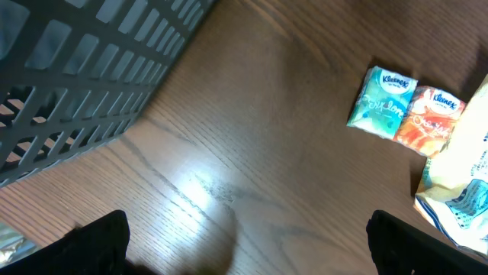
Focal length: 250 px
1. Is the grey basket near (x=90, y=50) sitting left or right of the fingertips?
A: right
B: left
B
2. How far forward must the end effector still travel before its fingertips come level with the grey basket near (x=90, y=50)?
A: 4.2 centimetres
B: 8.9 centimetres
B
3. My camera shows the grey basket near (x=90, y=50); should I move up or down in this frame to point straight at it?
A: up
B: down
A
